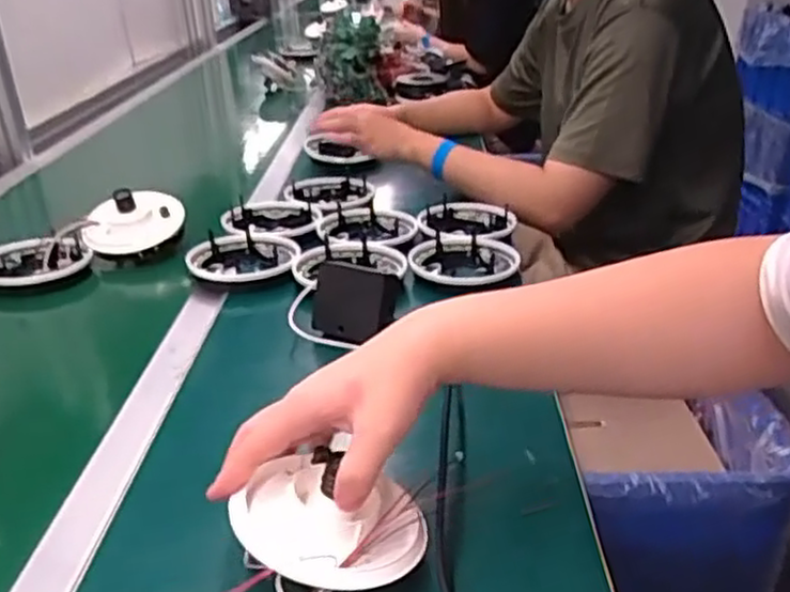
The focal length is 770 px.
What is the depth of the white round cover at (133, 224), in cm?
98.3
